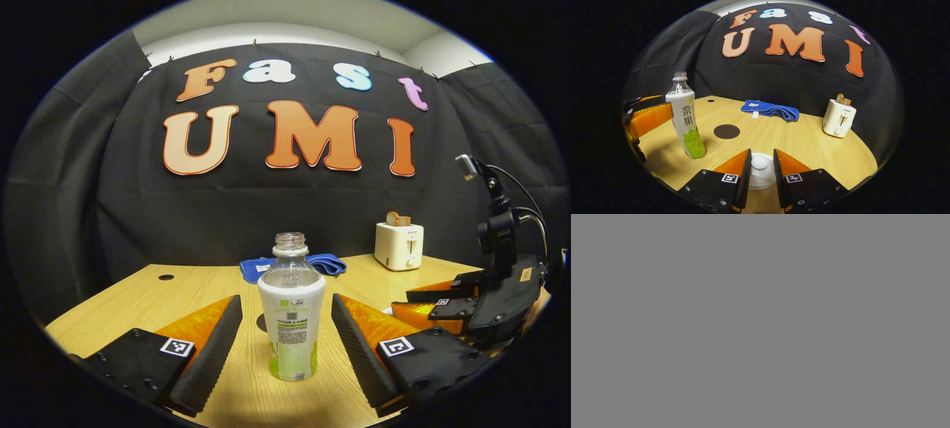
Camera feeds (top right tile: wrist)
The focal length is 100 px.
Tell me the distance from the camera to the dark round coaster @ (726,131). (Unit: cm)

~29.8 centimetres

Tell me the distance from the camera to the surface at (811,127). (Unit: cm)

~39.5 centimetres

Tell me the distance from the camera to the bottle @ (685,119). (Unit: cm)

~12.1 centimetres

Tell me the distance from the camera to the white teacup lid @ (759,166). (Unit: cm)

~11.4 centimetres

Tell me the distance from the camera to the blue folded cloth @ (772,109). (Unit: cm)

~49.3 centimetres

Tell me the distance from the camera to the wooden table @ (808,148). (Unit: cm)

~24.4 centimetres

is the surface at (746,170) behind the white toaster @ (839,117) depth-wise
True or false?

false

What distance is the surface at (760,142) from the camera at in cm?

~27.1 centimetres

